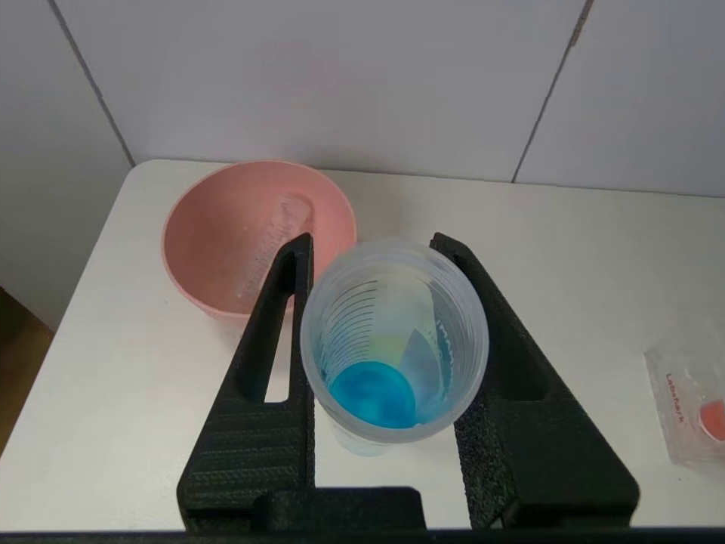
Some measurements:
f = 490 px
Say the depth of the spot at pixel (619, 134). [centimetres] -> I'd estimate 44.3 centimetres.
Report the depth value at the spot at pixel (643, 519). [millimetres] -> It's roughly 351 millimetres from the lens.
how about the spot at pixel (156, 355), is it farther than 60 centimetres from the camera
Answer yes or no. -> no
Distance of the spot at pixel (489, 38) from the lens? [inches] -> Maybe 14.6 inches.
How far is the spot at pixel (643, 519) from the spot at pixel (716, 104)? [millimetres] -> 328 millimetres
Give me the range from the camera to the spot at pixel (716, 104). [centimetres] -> About 41.0 centimetres.
